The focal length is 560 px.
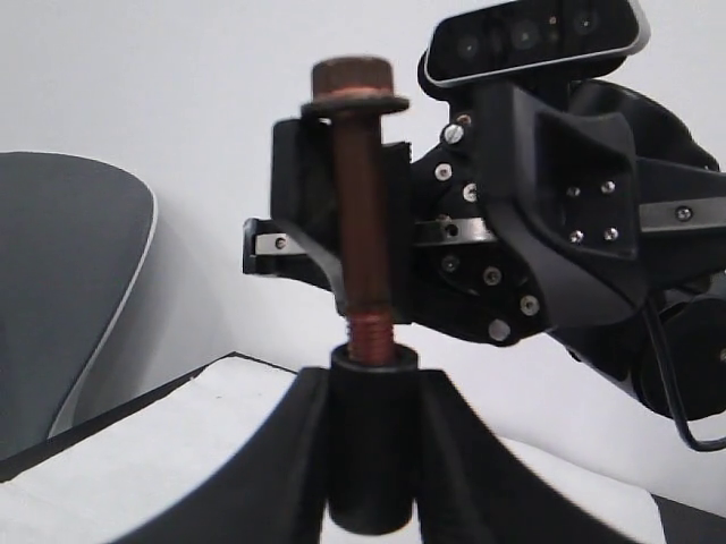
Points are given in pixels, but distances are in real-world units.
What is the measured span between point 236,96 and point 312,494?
2.448 feet

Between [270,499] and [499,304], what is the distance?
4.76 inches

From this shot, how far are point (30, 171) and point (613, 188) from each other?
0.950 metres

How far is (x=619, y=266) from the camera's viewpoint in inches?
5.25

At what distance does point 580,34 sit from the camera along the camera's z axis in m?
0.186

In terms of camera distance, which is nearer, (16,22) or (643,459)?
(643,459)

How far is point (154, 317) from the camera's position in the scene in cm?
90.0

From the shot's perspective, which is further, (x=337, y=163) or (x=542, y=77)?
(x=542, y=77)

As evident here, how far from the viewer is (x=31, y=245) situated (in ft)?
2.785

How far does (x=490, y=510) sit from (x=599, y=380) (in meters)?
0.691

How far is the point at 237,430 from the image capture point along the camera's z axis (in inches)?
25.59

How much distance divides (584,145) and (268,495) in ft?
0.333

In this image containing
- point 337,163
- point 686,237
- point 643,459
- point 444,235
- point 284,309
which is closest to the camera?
point 337,163

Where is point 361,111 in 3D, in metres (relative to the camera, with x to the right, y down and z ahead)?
(0.000, -0.023, 0.096)

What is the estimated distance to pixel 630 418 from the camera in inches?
26.91

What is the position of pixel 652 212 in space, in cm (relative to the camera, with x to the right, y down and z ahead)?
(7.8, -1.0, 15.3)

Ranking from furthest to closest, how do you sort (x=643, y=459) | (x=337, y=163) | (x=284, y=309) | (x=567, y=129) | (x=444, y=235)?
(x=284, y=309) > (x=643, y=459) > (x=444, y=235) > (x=567, y=129) > (x=337, y=163)

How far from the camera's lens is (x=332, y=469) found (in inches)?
4.19

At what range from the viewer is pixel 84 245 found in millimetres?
807

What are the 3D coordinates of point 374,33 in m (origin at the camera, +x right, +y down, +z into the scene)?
(0.014, -0.263, 0.688)

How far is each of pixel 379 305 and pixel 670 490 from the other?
73.9 cm

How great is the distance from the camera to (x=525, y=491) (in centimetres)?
7.3

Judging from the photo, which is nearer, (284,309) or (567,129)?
(567,129)
